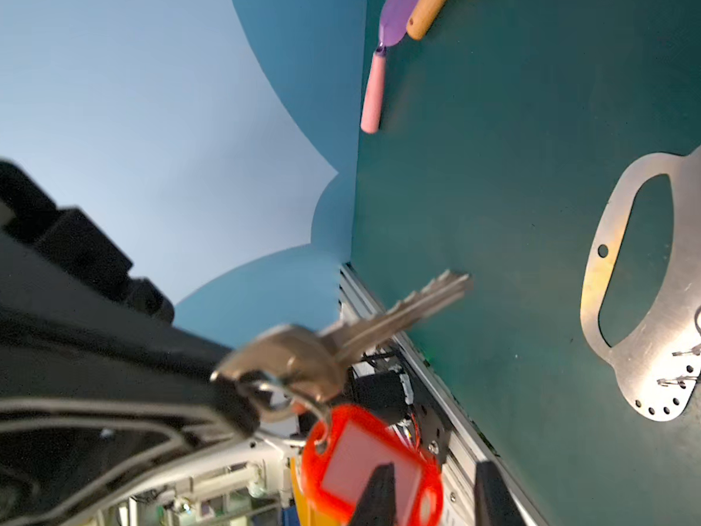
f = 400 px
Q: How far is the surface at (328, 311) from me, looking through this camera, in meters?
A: 0.818 m
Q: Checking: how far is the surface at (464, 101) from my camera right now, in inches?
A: 14.3 in
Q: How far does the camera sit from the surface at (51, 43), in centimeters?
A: 57.1 cm
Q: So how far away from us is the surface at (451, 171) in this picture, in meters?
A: 0.394 m
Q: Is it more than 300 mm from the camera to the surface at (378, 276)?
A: yep
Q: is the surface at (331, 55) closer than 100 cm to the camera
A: yep
